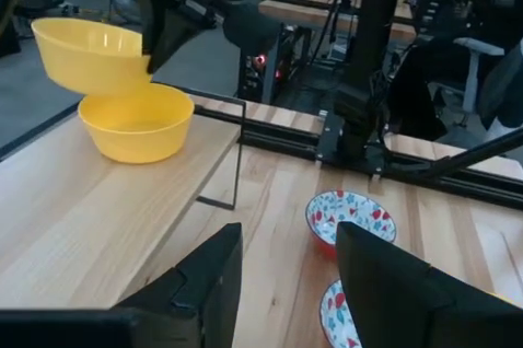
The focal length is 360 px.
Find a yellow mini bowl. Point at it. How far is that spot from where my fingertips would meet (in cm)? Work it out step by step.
Where the fingertips would meet: at (293, 240), depth ≈ 11.0 cm
Yellow mini bowl: at (144, 137), depth ≈ 34.3 cm
Ahead = object depth - fingertip depth = 34.3 - 11.0 = 23.3 cm
Right of the fingertips ≈ -12.2 cm
Down from the fingertips ≈ -5.9 cm
Straight-line distance = √(ahead² + right² + down²) = √(23.3² + (-12.2)² + (-5.9)²) = 27.0 cm
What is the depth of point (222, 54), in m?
3.491
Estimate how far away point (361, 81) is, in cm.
55.4
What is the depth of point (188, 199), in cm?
33.7
